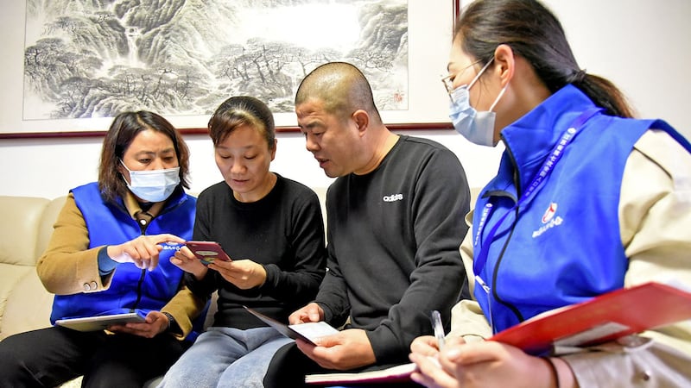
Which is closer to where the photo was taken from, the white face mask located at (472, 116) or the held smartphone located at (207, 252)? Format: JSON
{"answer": "white face mask"}

